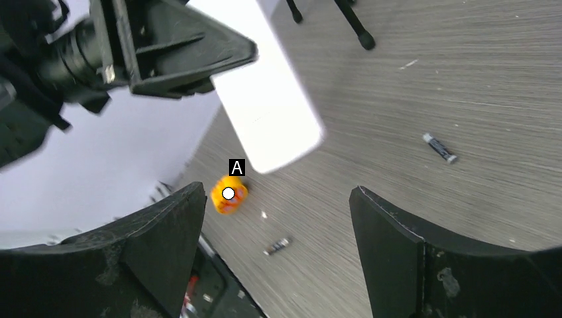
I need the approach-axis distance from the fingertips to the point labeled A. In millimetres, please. Estimated 174 mm.
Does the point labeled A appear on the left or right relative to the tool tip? Pretty sure it's left.
